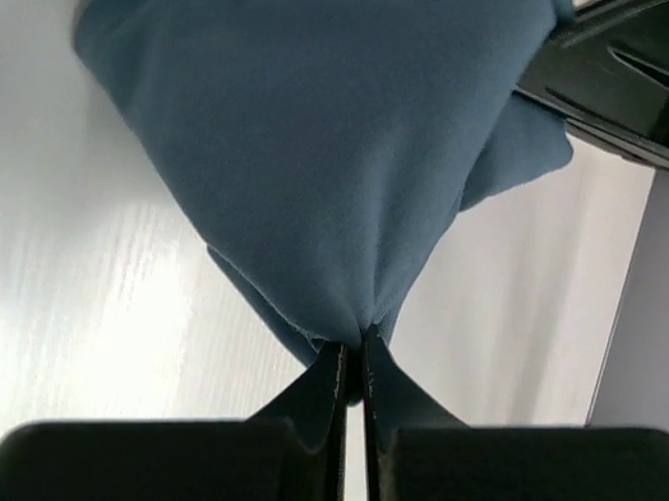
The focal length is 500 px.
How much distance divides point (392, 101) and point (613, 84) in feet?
0.252

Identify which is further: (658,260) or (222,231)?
(658,260)

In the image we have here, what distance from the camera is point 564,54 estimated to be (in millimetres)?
148

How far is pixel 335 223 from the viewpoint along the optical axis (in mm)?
125

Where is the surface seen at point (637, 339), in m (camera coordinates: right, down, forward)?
(0.477, 0.140, 0.740)

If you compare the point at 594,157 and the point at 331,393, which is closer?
the point at 331,393

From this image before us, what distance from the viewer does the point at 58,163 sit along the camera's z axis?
0.672 feet

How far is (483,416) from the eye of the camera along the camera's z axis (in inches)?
18.47

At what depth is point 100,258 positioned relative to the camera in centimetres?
22.1

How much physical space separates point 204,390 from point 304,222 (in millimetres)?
174

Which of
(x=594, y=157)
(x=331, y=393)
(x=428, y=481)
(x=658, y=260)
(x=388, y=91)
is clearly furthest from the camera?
(x=658, y=260)

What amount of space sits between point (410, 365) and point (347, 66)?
0.931ft

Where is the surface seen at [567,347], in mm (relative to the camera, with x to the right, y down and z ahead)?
(278, 116, 568)

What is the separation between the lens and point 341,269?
0.405ft

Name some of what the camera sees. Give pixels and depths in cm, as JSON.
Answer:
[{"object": "shirt", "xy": [331, 131], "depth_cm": 13.2}]

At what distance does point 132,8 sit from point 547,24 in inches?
5.71

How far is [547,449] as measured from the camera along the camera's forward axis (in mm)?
30

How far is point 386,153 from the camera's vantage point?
0.428 ft
